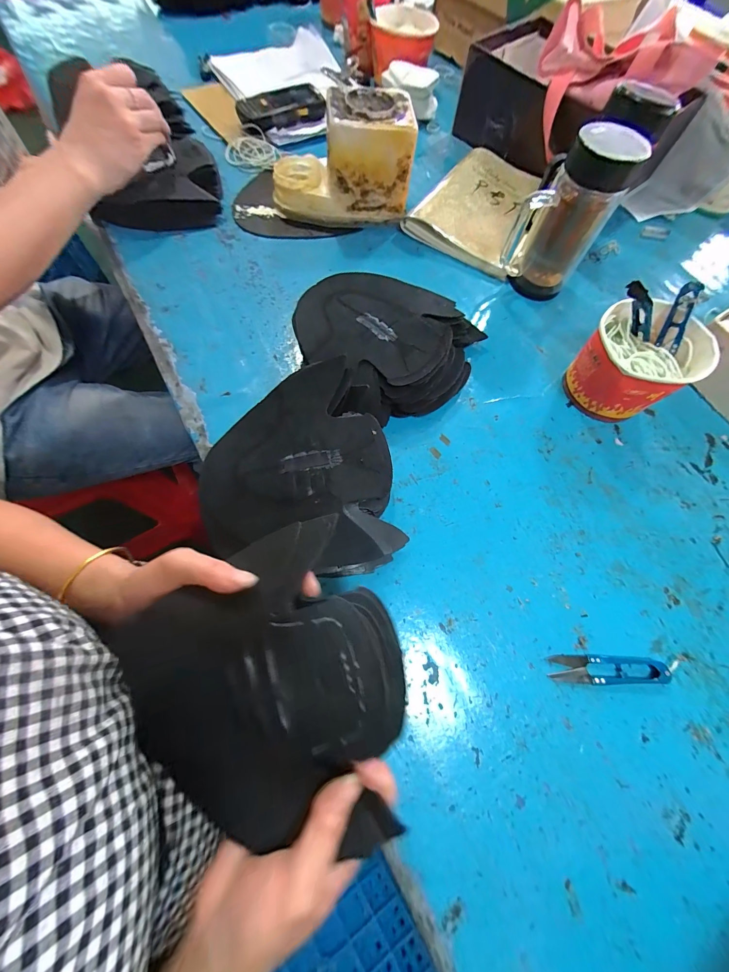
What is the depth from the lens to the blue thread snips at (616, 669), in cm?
29.2
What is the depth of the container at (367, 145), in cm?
46.2
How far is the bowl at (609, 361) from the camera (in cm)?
37.3
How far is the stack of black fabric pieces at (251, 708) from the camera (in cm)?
21.4
